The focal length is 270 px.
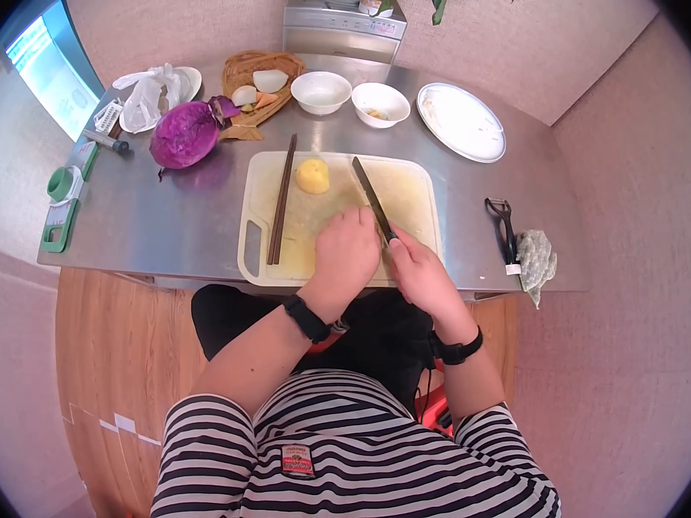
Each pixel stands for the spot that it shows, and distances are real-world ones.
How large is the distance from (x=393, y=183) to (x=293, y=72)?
14.10 inches

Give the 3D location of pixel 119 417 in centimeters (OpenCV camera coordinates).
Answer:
(-117.0, 80.9, 79.0)

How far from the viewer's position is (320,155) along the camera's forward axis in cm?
44.2

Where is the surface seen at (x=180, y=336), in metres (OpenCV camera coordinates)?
(-0.753, 0.350, 1.006)

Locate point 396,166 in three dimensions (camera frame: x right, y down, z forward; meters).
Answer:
(0.096, -0.173, 0.472)

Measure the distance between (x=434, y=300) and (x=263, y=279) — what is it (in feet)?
0.796

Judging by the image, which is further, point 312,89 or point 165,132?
point 312,89

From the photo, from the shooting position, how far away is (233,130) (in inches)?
17.24

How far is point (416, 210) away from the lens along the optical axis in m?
0.454

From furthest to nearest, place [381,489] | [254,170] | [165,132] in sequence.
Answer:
1. [254,170]
2. [165,132]
3. [381,489]

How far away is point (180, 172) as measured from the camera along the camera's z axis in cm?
41.9

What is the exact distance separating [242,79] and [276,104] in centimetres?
14.6

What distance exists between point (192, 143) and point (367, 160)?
309mm

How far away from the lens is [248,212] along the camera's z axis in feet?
1.330

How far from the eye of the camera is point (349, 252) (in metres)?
0.356

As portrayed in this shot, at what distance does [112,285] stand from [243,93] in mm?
1256

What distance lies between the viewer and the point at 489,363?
32.5 cm

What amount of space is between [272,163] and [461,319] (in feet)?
1.278

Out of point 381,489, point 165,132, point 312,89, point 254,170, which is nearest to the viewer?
point 381,489

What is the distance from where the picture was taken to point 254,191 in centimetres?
41.4

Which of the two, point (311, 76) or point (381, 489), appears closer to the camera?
point (381, 489)

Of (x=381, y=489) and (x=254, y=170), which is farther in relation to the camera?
(x=254, y=170)

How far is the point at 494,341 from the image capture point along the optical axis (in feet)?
3.938
